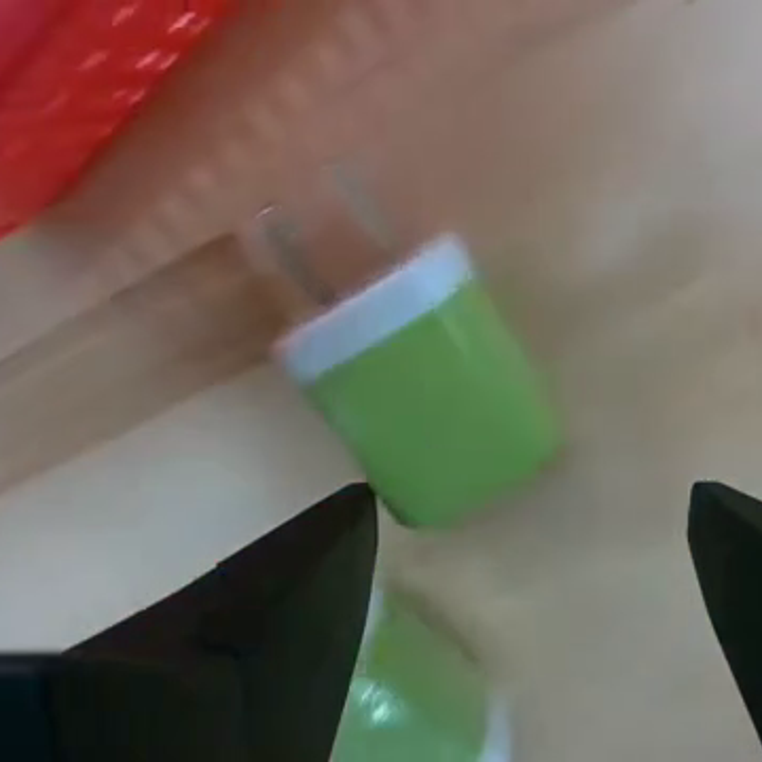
- the white cap at (379,310) offset from fingertips: Left by 2cm, then up by 3cm, then back by 0cm.
